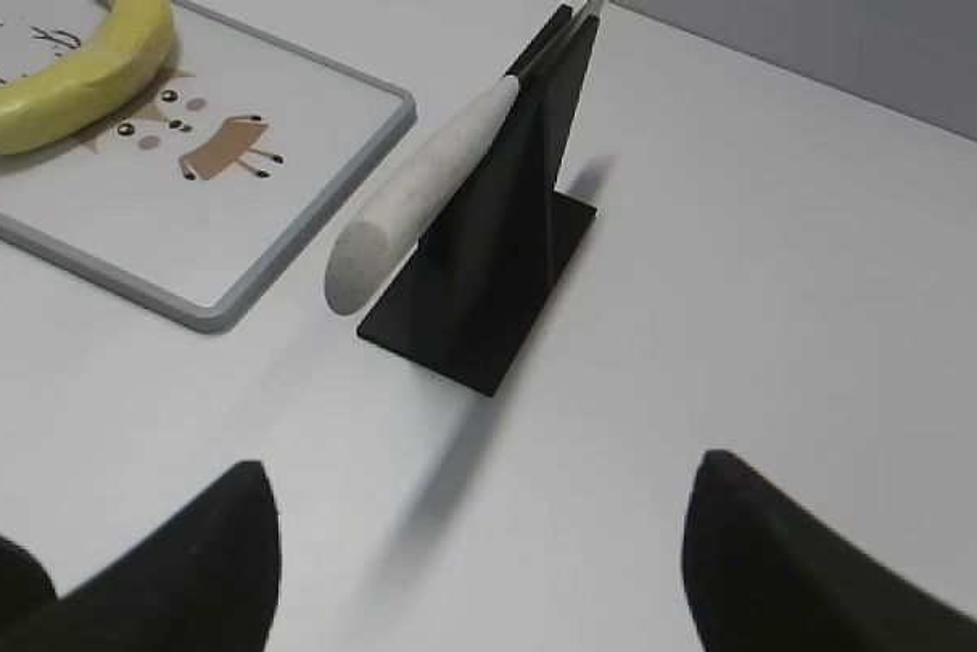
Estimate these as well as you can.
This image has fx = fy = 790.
end effector line-up move for the knife handle at x=414, y=192 (centimetres): 2.1 left, then 1.5 up
approach-axis distance from the gripper tips to the knife handle at x=414, y=192 (centimetres): 16.0
L/R of the knife stand at x=501, y=242 w.r.t. gripper: right
